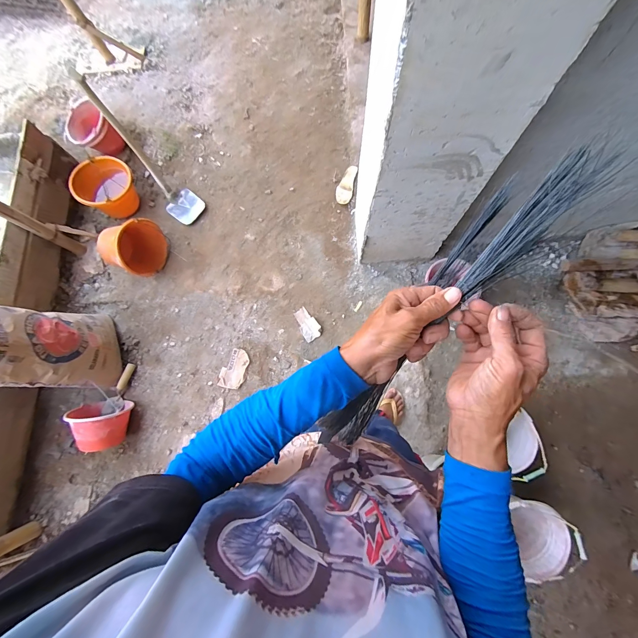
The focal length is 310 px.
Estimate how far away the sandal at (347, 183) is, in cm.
162.8
